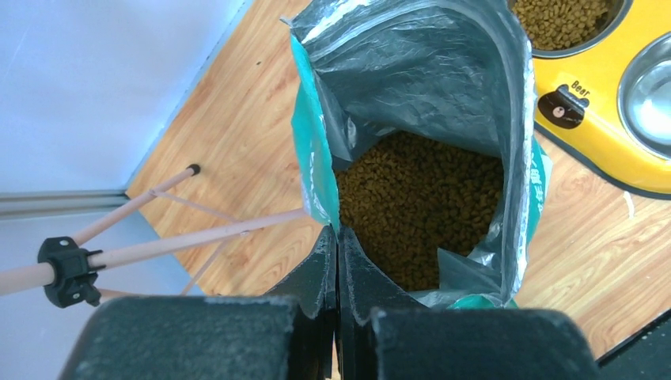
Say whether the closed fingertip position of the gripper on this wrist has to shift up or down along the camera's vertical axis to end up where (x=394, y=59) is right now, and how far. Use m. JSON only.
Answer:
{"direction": "up", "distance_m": 0.086}

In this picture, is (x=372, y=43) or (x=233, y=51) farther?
(x=233, y=51)

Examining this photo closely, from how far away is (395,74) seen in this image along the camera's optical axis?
0.614 ft

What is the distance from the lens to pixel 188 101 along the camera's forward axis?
2.010 feet

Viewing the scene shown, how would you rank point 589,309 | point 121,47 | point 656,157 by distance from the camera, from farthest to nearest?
1. point 121,47
2. point 589,309
3. point 656,157

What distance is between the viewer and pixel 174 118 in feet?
2.056

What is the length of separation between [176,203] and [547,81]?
2.001 feet

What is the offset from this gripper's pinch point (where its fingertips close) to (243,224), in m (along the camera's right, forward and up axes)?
(-0.115, 0.257, -0.020)

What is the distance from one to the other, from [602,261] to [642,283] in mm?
45

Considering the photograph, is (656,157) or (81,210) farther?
(81,210)

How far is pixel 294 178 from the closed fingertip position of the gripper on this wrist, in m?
0.403

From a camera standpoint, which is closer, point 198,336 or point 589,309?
point 198,336

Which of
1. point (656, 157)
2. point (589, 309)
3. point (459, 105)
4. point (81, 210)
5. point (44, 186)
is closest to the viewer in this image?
point (459, 105)

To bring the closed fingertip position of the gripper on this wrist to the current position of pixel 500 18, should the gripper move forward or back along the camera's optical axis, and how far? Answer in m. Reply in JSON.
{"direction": "back", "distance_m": 0.022}

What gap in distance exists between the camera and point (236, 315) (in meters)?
0.033

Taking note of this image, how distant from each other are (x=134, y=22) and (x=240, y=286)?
433 mm

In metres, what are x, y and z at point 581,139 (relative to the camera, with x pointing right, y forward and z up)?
(0.275, 0.388, 0.061)

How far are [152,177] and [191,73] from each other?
0.693 feet

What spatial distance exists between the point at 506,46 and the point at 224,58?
551mm

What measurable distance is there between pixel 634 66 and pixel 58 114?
2.407 ft

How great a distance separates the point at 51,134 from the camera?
1.669 ft

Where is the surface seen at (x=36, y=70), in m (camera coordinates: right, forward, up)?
(-0.390, 0.433, 0.157)

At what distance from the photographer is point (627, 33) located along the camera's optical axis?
353 millimetres

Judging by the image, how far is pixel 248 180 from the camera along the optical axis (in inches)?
22.61

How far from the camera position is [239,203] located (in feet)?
1.909

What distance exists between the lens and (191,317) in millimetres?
33

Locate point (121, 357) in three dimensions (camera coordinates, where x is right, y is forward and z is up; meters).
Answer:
(-0.020, 0.031, -0.015)
